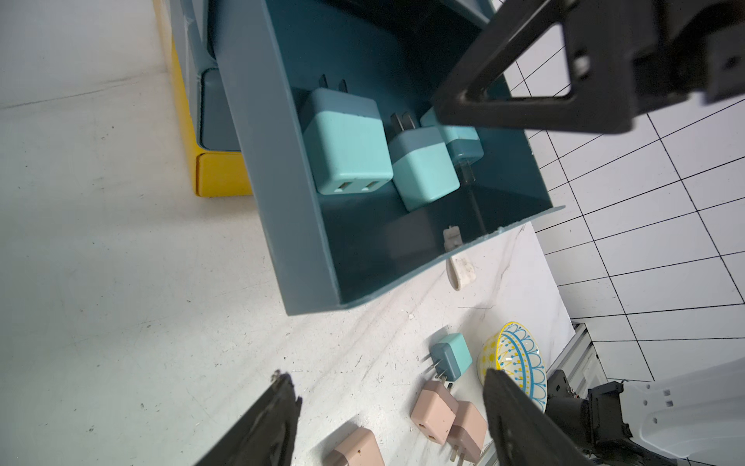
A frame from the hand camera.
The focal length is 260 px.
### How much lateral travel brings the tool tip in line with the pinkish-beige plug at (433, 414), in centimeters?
right by 5.6 cm

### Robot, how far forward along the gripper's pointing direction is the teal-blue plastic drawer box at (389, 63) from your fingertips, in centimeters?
around 16.9 cm

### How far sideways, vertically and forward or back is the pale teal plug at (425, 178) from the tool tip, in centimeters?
right by 2.6 cm / up by 4.3 cm / forward by 9.6 cm

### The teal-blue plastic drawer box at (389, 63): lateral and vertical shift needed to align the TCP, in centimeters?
right by 0.5 cm / up by 10.6 cm

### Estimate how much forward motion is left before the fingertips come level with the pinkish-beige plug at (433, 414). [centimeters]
around 11.2 cm

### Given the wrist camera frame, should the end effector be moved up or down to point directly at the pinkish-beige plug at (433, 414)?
down

